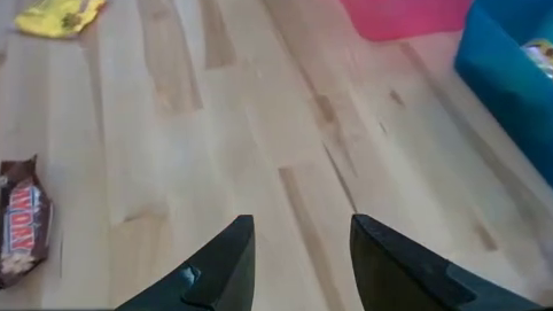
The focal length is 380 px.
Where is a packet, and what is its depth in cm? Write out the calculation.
Position in the image: (59, 13)
Opposite edges: (17, 15), (96, 15)
Apparent size = 96 − 17 = 79 px
Physical size ≈ 8.7 cm
Distance from the camera = focal length × physical size / apparent size = 380 × 8.7 / 79 = 41.8 cm
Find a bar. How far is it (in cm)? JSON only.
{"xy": [21, 219], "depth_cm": 24.9}
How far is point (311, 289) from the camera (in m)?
0.247
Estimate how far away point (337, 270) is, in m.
0.254
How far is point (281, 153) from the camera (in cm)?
30.8
